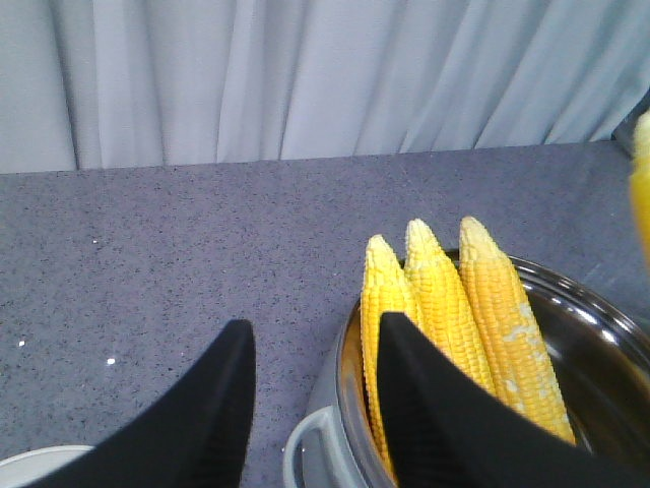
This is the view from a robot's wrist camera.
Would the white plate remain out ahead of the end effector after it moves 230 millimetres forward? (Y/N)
N
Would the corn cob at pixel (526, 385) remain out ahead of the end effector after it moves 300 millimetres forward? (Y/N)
N
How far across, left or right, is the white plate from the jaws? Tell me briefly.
Around 185 millimetres to the left.
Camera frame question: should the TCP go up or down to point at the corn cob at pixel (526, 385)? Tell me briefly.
Down from the camera's view.
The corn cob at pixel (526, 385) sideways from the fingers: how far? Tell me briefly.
Just about 142 millimetres to the right.
